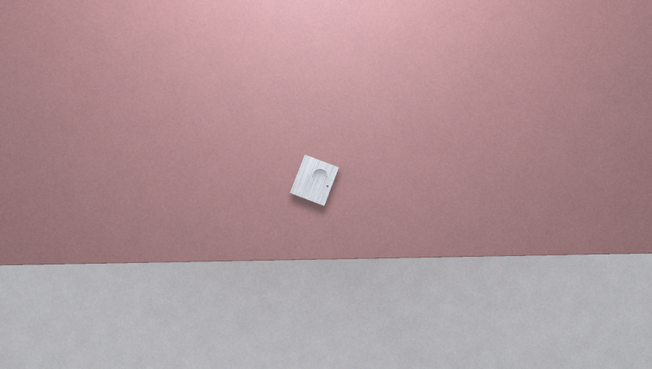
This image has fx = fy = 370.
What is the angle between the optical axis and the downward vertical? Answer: 6 degrees.
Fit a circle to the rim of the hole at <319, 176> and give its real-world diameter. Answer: 32 mm.
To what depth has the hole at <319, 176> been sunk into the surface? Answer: 7 mm.
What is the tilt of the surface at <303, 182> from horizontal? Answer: 0 degrees.
